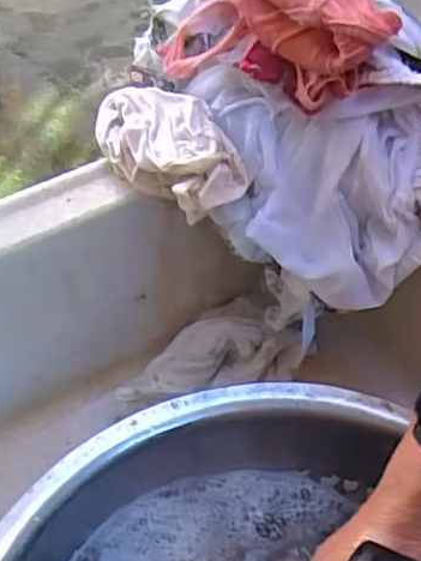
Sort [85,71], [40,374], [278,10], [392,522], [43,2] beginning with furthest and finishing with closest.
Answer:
[43,2] > [85,71] > [40,374] > [278,10] > [392,522]

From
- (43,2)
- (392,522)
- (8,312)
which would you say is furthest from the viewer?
(43,2)

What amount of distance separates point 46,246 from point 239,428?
0.19 meters

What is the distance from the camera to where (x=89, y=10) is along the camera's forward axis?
2239 mm

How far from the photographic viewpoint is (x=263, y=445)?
0.51 metres

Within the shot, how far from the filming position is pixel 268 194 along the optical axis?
0.46 meters

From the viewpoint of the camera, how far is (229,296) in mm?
619

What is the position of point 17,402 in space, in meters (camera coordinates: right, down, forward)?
(-0.154, 0.097, 0.545)

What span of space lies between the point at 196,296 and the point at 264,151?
0.568 ft

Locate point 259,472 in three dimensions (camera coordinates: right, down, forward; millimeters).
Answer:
(38, 147, 523)

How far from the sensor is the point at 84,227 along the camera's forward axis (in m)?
0.46

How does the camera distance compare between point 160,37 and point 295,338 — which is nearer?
point 160,37

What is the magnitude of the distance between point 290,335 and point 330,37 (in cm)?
25.6

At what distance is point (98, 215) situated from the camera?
462mm

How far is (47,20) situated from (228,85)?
76.05 inches

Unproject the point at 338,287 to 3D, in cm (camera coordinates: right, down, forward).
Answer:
(8.6, 0.5, 47.1)

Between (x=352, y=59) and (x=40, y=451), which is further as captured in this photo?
(x=40, y=451)

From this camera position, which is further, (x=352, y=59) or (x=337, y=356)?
(x=337, y=356)

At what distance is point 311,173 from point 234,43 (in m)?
0.09

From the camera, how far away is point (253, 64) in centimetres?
43.4

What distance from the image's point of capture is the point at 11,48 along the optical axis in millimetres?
1909

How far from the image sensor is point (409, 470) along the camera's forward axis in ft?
1.17

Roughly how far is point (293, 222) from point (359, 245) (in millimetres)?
55
